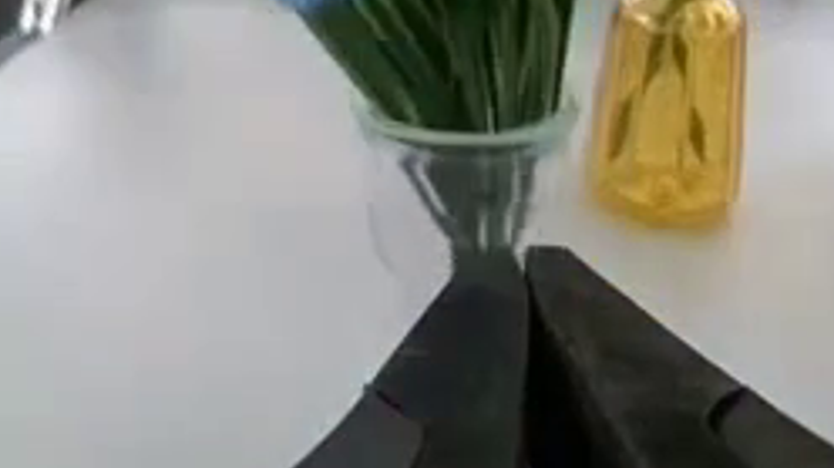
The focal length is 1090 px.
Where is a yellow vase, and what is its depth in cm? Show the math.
Location: (667, 112)
Endpoints: (599, 82), (743, 88)
Apparent size = sqrt((743 - 599)^2 + (88 - 82)^2) = 144 px
Real size ≈ 5.7 cm
Distance from the camera = focal length * real size / apparent size = 1090 * 5.7 / 144 = 43.1 cm
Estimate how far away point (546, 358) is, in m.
0.09
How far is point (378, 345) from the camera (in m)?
0.38
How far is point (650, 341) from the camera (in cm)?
8.2
